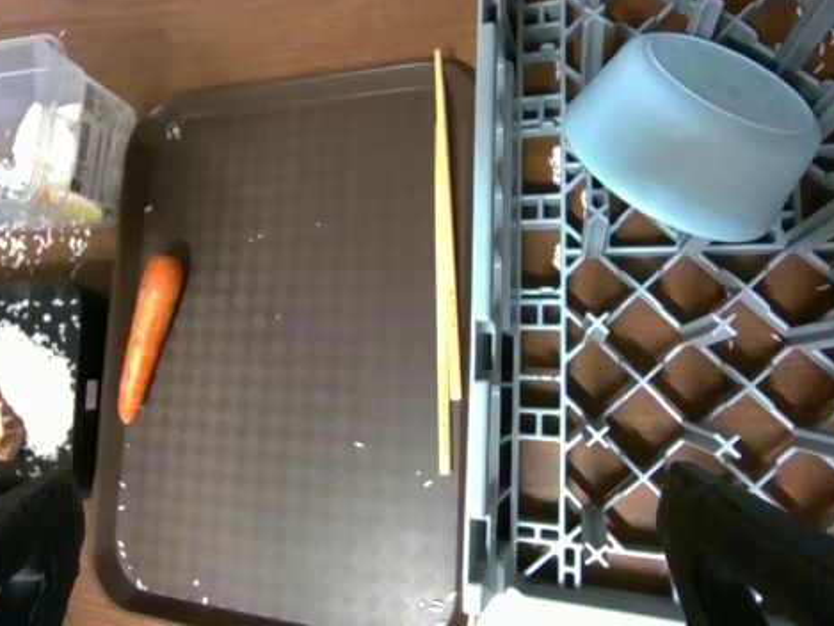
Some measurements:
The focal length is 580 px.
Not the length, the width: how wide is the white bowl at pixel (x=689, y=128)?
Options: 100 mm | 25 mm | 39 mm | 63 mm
100 mm
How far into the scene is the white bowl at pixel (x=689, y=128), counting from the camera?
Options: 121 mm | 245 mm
245 mm
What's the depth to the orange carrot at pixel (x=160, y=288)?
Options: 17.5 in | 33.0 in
17.5 in
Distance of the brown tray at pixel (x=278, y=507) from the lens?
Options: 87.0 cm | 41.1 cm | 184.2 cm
41.1 cm
